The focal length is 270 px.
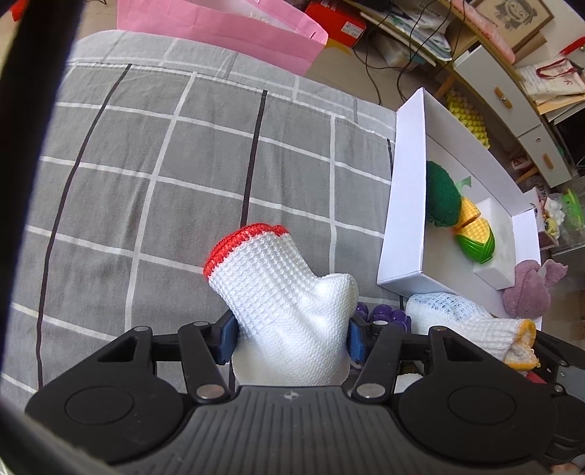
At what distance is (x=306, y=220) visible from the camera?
20.5 centimetres

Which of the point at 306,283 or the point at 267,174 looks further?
the point at 267,174

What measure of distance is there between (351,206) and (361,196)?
0.054 ft

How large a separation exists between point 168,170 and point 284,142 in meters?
0.098

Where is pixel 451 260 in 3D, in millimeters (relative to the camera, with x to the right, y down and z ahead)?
(172, 13, 253)

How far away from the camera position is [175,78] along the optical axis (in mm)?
196

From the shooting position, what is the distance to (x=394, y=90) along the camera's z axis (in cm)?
83.6

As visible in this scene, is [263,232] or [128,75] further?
[128,75]

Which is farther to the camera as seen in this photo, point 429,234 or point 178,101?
point 429,234

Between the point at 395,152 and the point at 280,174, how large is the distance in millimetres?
135

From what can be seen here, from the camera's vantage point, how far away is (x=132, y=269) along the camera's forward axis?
154 millimetres

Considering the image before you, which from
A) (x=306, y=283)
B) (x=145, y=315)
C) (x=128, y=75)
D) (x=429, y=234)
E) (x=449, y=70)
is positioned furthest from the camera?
(x=449, y=70)

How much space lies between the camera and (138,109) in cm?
17.8

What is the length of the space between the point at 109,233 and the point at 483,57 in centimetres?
113.9

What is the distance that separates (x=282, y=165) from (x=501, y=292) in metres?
0.331

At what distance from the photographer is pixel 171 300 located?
15.8cm

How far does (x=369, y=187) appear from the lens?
0.234 metres

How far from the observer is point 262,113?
0.712 feet

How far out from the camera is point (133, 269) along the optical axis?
6.06 inches

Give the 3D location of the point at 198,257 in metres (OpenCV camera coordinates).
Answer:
(-0.060, 0.006, 0.171)

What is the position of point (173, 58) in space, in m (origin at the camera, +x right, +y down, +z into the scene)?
(-0.115, -0.187, 0.201)

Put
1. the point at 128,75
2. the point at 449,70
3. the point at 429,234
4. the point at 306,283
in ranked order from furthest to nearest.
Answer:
the point at 449,70 > the point at 429,234 > the point at 128,75 > the point at 306,283

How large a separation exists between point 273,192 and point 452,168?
0.849 ft
